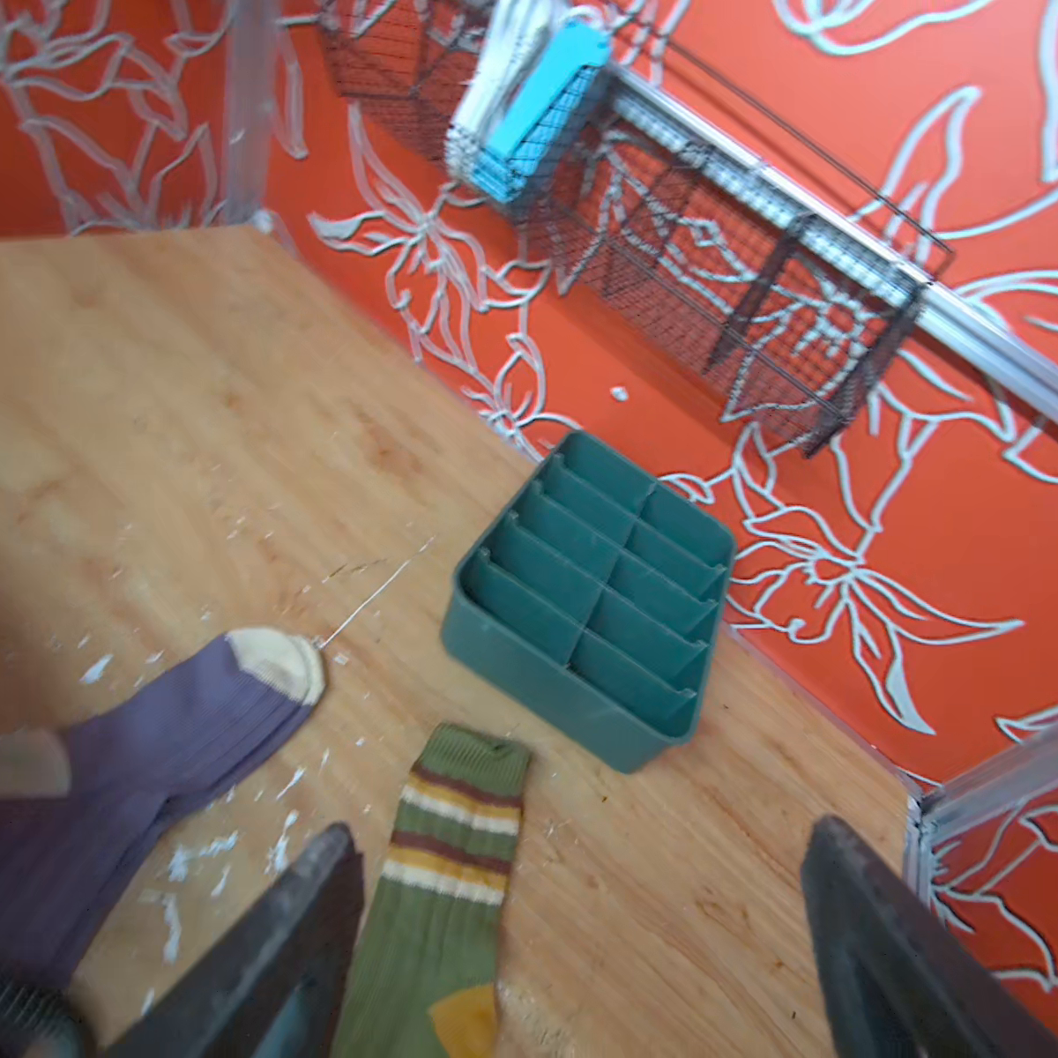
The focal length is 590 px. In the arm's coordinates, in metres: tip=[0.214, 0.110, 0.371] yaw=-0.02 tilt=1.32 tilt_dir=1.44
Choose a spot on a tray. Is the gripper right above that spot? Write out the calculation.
Tray: at (547, 677)
Where the gripper would land: below the image
Offset right in the image ≈ 0.107 m
Offset up in the image ≈ 0.240 m
Image right, in the arm's axes = (cos(yaw), sin(yaw)) = (cos(-0.02), sin(-0.02)) = (1.000, -0.020)
Image up, in the arm's axes = (-sin(yaw), cos(yaw)) = (0.020, 1.000)
Move = offset right × image right + offset up × image up = 0.107 × (1.000, -0.020) + 0.240 × (0.020, 1.000) = (0.112, 0.238) m
New position = tip + move = (0.214, 0.110) + (0.112, 0.238) = (0.326, 0.348) m
Distance to move = √(0.112² + 0.238²) = 0.263 m
Lined up (within 0.02 m)? 0.263 ≥ 0.02, so no
